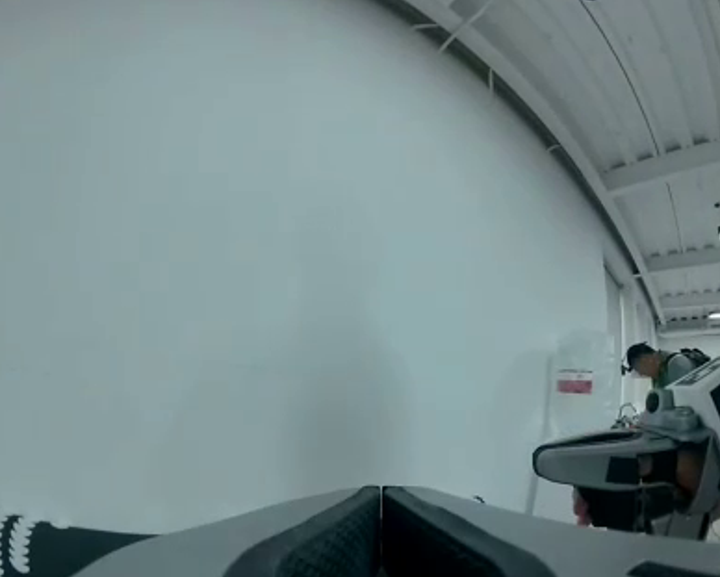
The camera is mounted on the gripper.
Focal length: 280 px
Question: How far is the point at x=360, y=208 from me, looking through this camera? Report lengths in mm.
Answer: 811 mm.

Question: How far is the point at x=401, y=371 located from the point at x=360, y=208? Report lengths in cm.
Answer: That's roughly 47.9 cm.

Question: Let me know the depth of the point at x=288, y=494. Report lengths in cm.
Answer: Roughly 51.6 cm from the viewpoint.

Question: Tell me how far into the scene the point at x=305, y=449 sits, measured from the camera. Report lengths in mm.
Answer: 568 mm, roughly.

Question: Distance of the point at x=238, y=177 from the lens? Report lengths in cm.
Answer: Its depth is about 65.3 cm.

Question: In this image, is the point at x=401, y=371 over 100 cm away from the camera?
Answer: no

